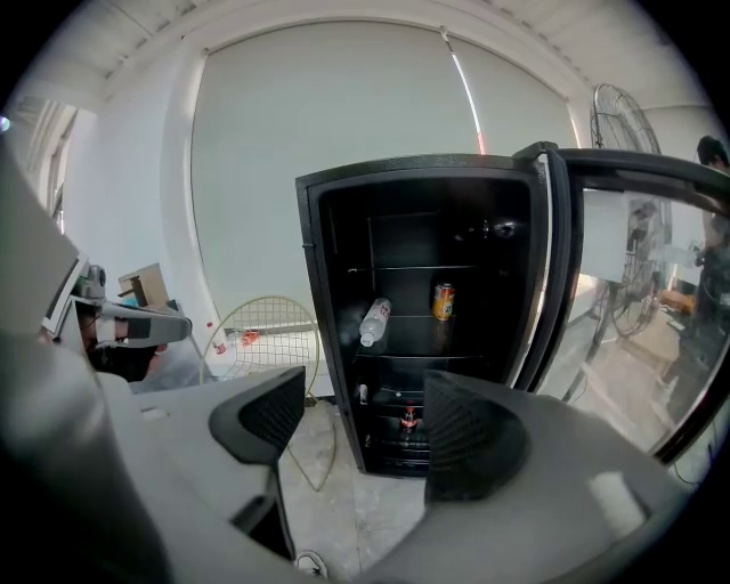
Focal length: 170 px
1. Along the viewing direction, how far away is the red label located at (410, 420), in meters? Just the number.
0.51
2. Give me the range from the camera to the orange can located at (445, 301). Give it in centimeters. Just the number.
50
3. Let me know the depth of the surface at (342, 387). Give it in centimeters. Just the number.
36
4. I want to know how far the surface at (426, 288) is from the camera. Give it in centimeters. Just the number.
54
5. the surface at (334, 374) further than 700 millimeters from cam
no
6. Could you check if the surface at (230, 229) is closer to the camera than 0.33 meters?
no
